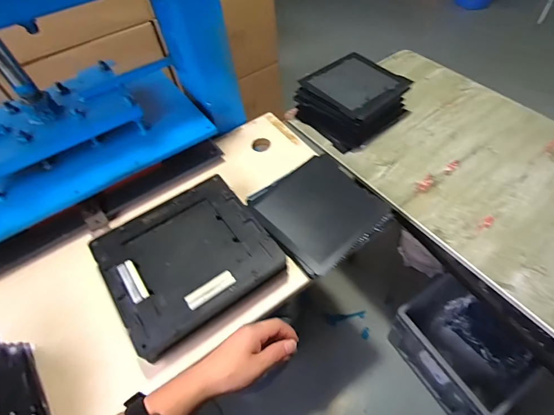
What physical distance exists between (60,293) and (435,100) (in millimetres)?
1087

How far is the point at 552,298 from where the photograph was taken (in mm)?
664

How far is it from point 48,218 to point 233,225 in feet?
1.16

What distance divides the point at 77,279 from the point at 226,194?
0.34 meters

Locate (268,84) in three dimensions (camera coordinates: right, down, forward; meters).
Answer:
(-0.039, -0.587, 1.692)

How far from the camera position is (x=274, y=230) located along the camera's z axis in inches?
29.14

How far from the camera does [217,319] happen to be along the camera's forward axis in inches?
25.51

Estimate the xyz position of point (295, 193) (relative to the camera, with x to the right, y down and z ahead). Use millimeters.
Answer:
(43, -32, 796)

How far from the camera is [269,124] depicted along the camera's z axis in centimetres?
95.7

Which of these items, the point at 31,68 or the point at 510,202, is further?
the point at 31,68

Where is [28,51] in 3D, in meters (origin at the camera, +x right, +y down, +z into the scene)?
(-0.807, -0.513, 1.234)

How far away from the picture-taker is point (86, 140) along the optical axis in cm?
79.9

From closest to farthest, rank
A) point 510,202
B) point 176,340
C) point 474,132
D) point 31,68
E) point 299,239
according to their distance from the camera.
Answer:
point 176,340 < point 299,239 < point 510,202 < point 474,132 < point 31,68

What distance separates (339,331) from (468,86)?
3.176 feet

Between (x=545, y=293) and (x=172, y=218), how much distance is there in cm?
77.8

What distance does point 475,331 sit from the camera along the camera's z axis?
1187 mm

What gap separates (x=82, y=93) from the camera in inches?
31.93

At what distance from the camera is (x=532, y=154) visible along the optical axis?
0.89 meters

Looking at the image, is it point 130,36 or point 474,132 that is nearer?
point 474,132

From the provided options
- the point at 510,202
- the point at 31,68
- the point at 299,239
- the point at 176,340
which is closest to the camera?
the point at 176,340

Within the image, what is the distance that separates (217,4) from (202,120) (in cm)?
24.2

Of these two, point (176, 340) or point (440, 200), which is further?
point (440, 200)

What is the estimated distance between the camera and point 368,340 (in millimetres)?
1286
